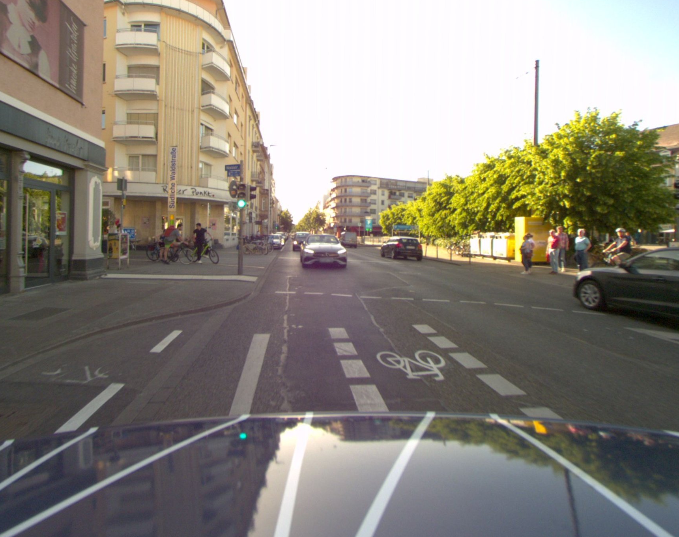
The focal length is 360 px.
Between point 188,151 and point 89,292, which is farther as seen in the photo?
point 188,151

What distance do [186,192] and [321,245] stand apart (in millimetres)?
12210

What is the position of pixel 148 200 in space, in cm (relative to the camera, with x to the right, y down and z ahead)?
(-1428, -480, 2396)

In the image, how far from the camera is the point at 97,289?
8.66m

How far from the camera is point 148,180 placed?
22.1m

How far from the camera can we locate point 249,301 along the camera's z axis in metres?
8.44

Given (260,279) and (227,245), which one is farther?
(227,245)

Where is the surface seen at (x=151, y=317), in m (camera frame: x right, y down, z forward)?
(-3.63, 0.89, 6.36)

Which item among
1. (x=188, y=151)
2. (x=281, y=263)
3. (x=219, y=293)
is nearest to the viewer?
(x=219, y=293)

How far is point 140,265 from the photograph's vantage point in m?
14.5

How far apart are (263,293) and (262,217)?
52.6 metres

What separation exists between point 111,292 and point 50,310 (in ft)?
6.51

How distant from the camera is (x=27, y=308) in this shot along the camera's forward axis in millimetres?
6366

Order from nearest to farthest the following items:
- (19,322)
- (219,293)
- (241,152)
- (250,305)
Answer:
(19,322)
(250,305)
(219,293)
(241,152)

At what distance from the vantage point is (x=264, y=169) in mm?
61743

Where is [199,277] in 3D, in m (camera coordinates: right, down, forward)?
(-5.05, 0.30, 11.70)

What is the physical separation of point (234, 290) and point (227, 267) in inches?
213

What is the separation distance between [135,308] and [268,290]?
3.74 m

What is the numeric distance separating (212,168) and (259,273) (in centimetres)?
1793

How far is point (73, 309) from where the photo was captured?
653cm

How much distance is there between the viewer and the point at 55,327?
17.8ft

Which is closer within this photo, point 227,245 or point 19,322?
point 19,322

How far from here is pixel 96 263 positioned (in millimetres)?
9487
